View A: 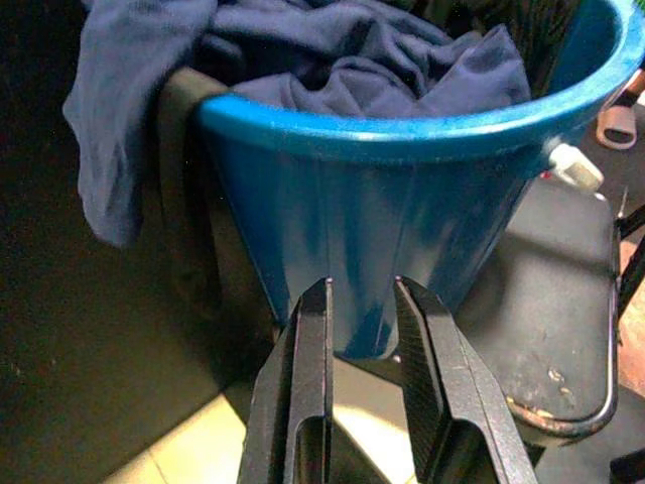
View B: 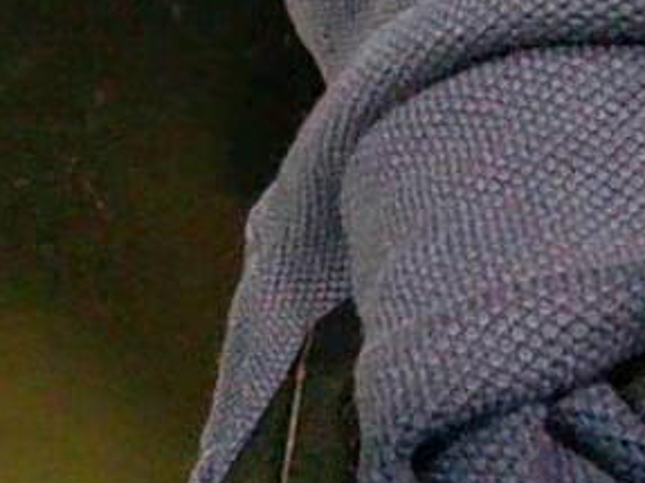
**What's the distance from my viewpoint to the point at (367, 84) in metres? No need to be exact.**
0.08 m

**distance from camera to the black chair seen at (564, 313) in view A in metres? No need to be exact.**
0.40 m

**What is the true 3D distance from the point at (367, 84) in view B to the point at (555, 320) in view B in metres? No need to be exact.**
0.03 m

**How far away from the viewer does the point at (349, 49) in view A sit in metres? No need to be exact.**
0.24 m

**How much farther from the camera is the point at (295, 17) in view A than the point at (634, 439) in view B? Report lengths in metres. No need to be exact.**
0.15 m

